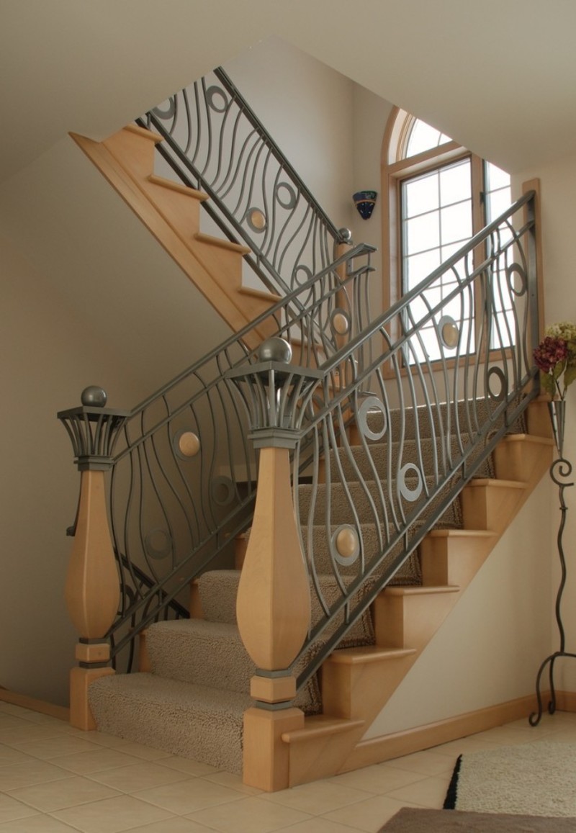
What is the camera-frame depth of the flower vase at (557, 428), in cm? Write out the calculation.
Edges: (559, 399), (558, 457)
Real size across the line of sight ≈ 26.3 cm
Size in pixels = √((559 - 558)² + (457 - 399)²) = 58 px
Focal length ≈ 830 px
Depth = focal length · real size / size in pixels = 830 · 26.3 / 58 = 376.4 cm
